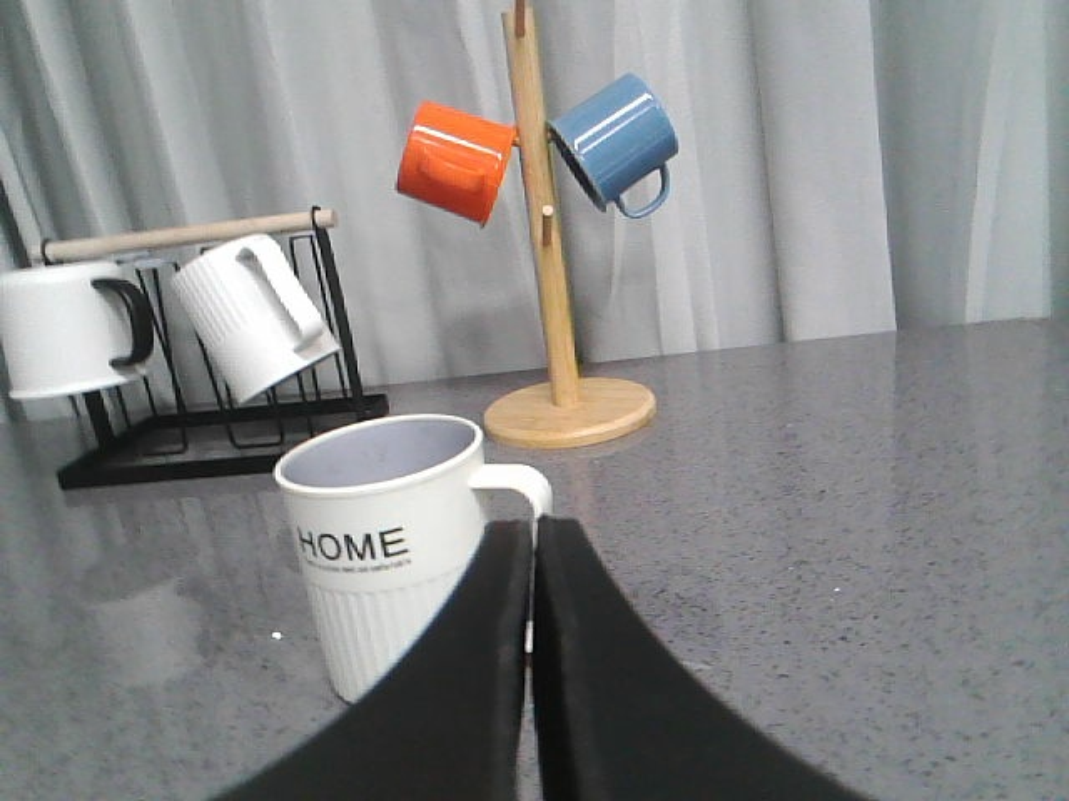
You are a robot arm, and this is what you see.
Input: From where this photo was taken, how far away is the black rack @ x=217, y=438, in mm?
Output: 677 millimetres or so.
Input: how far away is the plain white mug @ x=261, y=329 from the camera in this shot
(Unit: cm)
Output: I'd say 57.3 centimetres.
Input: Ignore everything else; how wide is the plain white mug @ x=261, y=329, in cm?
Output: About 7.7 centimetres across.
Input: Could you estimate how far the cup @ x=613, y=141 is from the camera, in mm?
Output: It's about 561 millimetres away.
